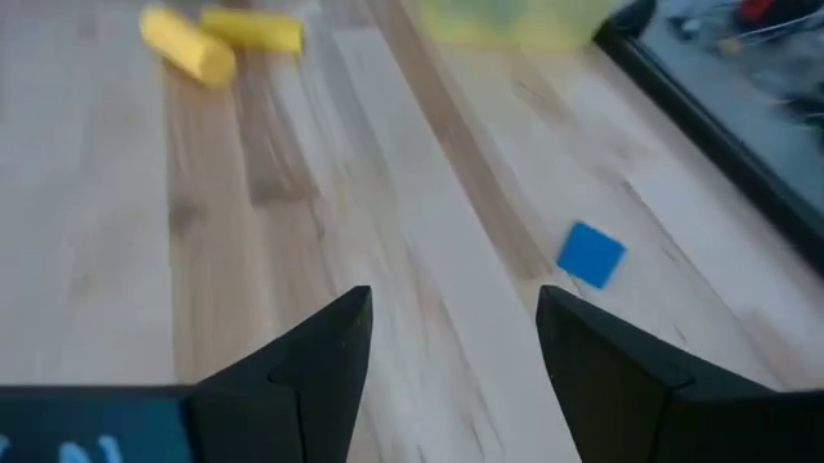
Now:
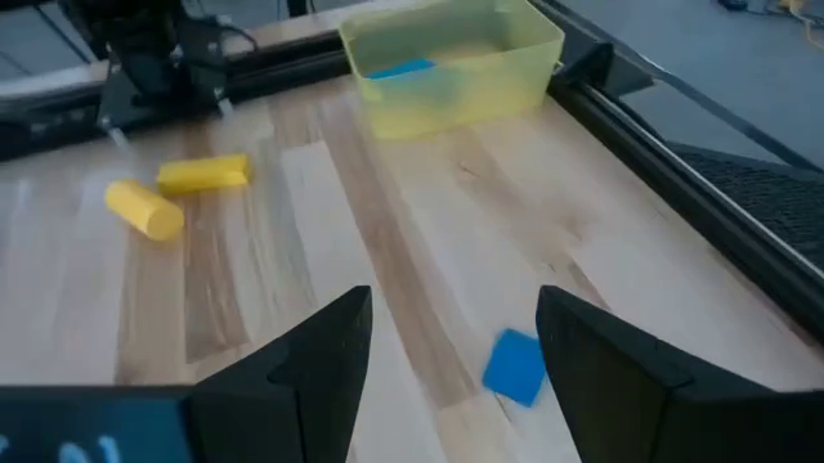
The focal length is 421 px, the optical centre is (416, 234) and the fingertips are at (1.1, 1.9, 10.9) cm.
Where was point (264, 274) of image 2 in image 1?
[331, 140]
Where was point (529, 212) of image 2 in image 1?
[585, 135]
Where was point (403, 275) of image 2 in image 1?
[474, 164]
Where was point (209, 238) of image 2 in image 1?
[262, 95]
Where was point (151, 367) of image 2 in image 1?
[210, 208]
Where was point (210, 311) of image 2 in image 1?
[274, 163]
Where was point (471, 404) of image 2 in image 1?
[549, 279]
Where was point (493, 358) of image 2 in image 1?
[567, 244]
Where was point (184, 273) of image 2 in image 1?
[238, 123]
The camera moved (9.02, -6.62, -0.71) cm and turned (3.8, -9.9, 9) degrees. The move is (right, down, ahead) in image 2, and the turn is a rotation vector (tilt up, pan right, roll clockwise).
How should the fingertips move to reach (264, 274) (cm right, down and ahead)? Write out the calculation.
Match in image 1: (331, 140)
Lens distortion: small
Without the rotation = (331, 140) rotated by (-3.8, 9.9, -9) degrees = (394, 179)
Parallax in x = 394 - 264 = 130 px
Pixels from centre = 394 - 416 = -22 px
Depth = (focal length × move right - pixels from centre × move ahead) / parallax = (421 × 9.02 - (-22) × (-0.71)) / 130 = (3797.42 - 15.62) / 130 = 3781.8 / 130 = 29.1 cm
Right of the camera = (x - centre x) × depth / focal length = (264 - 416) × 29.1 / 421 = -10.5 cm
Down from the camera = (y - centre y) × depth / focal length = (274 - 234) × 29.1 / 421 = 2.8 cm
From the fingertips = (right, down, depth) - fingertips = (-10.5, 2.8, 29.1) - (1.1, 1.9, 10.9) = (-11.6, 0.9, 18.2) cm
If I closed now, would that point be between the fingertips? no
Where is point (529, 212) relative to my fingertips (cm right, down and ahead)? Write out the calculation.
Match in image 1: (585, 135)
Lens distortion: small
Without the rotation = (585, 135) rotated by (-3.8, 9.9, -9) degrees = (655, 124)
Parallax in x = 655 - 529 = 126 px
Pixels from centre = 655 - 416 = 239 px
Depth = (focal length × move right - pixels from centre × move ahead) / parallax = (421 × 9.02 - 239 × (-0.71)) / 126 = (3797.42 - (-169.69)) / 126 = 3967.11 / 126 = 31.5 cm
Right of the camera = (x - centre x) × depth / focal length = (529 - 416) × 31.5 / 421 = 8.5 cm
Down from the camera = (y - centre y) × depth / focal length = (212 - 234) × 31.5 / 421 = -1.6 cm
From the fingertips = (right, down, depth) - fingertips = (8.5, -1.6, 31.5) - (1.1, 1.9, 10.9) = (7.4, -3.5, 20.6) cm
If I closed now, would that point be between the fingertips? no
